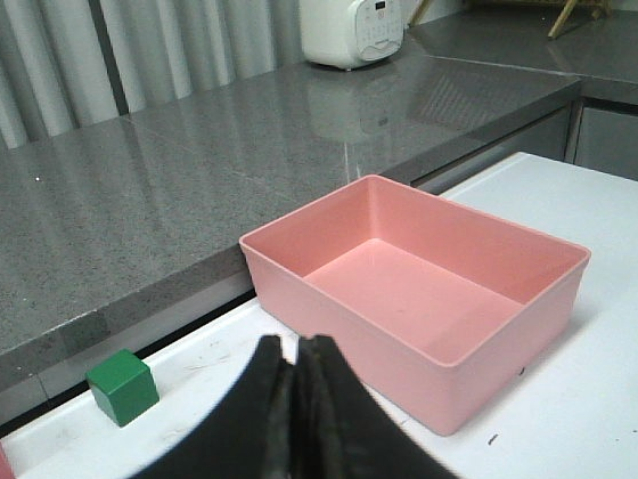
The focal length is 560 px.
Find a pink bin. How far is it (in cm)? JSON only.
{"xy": [440, 295], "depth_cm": 69.8}
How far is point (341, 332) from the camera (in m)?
0.574
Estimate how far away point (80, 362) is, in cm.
61.6
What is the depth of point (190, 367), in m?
0.640
